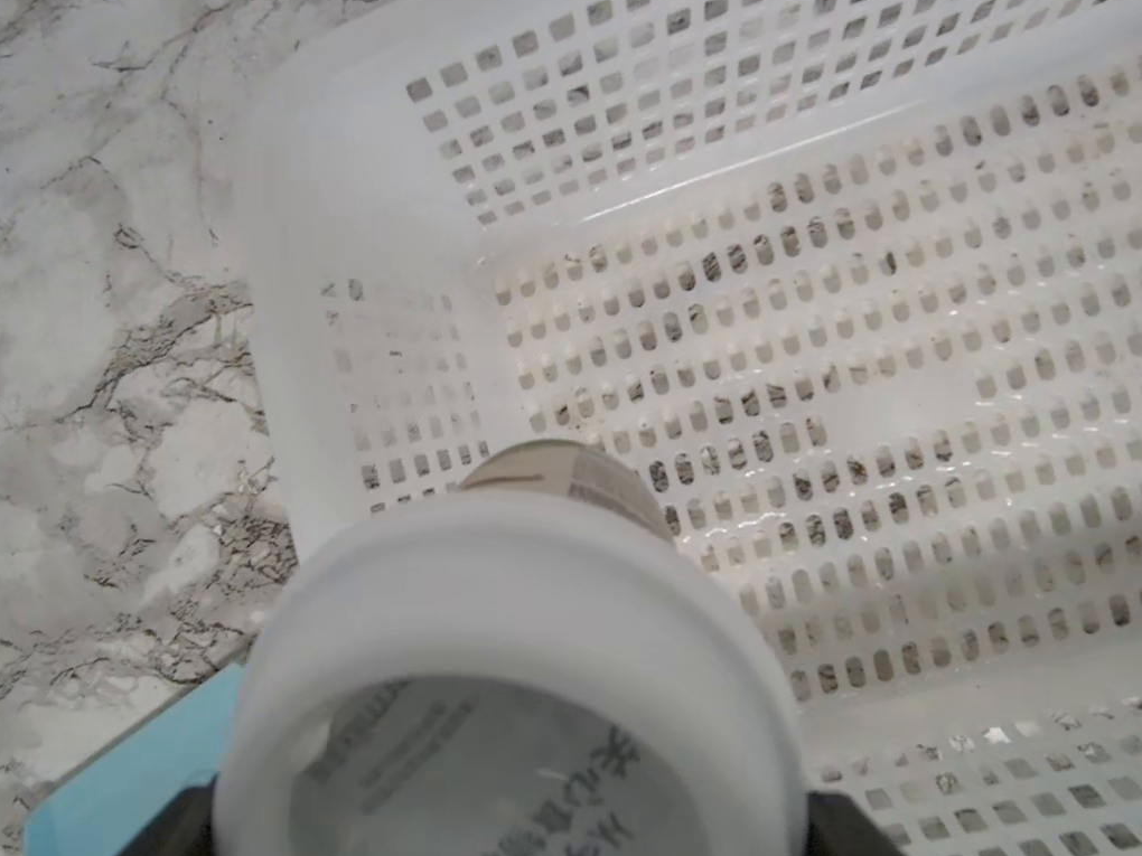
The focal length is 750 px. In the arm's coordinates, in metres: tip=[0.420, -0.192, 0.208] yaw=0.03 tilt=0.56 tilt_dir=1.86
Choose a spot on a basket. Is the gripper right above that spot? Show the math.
Basket: pixel (979, 178)
Spot straight below the gripper: (508, 825)
Offset right in the image: about 0.137 m
Offset up in the image: about 0.132 m
Image right, in the arm's axes = (cos(yaw), sin(yaw)) = (cos(0.03), sin(0.03)) = (1.000, 0.030)
Image up, in the arm's axes = (-sin(yaw), cos(yaw)) = (-0.030, 1.000)
Move = offset right * image right + offset up * image up = 0.137 * (1.000, 0.030) + 0.132 * (-0.030, 1.000) = (0.133, 0.136) m
Goal = tip + move = (0.420, -0.192) + (0.133, 0.136) = (0.553, -0.056) m
Length of the move = sqrt(0.133^2 + 0.136^2) = 0.190 m
Lined up (within 0.02 m)? 0.190 >= 0.02, so no
